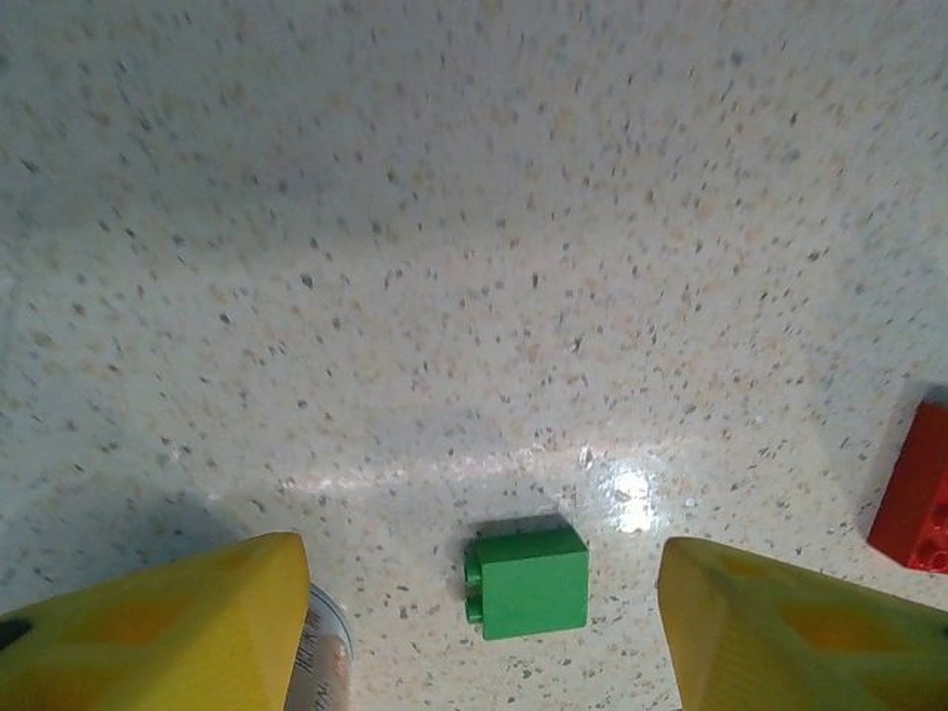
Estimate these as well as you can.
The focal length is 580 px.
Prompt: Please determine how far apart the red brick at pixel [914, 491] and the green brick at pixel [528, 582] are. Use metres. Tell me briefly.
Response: That's roughly 0.159m.

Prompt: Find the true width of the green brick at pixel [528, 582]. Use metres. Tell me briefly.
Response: Around 0.045m across.

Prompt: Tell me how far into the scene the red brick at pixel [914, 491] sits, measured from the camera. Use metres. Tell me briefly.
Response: Somewhere near 0.225m.

